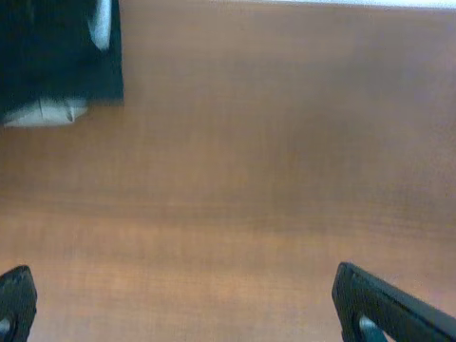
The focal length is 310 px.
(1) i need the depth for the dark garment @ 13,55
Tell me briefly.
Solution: Approximately 41.4 cm.
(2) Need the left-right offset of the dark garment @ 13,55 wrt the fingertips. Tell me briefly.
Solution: About 23.5 cm to the left.
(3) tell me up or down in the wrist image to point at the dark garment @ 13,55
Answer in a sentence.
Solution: I'd say up.
